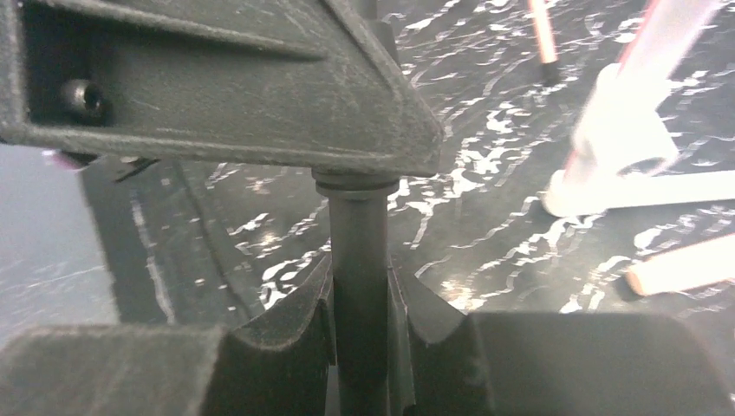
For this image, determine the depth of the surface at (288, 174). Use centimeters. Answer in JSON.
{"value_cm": 44.3}

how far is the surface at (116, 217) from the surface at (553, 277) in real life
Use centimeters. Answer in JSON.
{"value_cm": 50.1}

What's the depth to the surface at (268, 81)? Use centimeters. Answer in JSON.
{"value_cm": 7.9}

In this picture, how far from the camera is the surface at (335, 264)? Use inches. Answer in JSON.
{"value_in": 4.5}

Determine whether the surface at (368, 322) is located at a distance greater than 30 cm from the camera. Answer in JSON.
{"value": false}

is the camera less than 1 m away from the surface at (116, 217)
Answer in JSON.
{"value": true}

